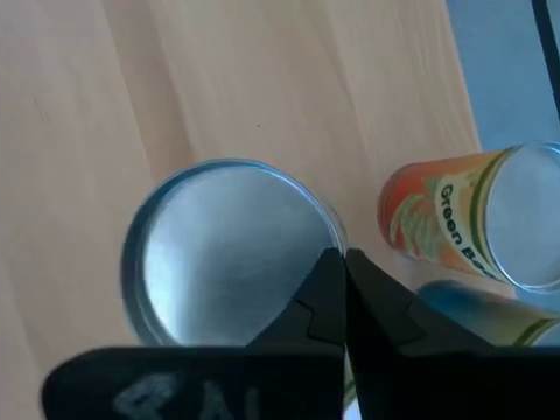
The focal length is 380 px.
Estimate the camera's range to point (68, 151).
350 millimetres
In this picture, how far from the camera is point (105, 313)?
356 millimetres
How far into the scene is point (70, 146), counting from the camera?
350 millimetres
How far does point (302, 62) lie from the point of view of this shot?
237 millimetres
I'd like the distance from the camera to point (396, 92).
250 millimetres
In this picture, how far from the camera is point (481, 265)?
166 millimetres
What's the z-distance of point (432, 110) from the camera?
255 millimetres
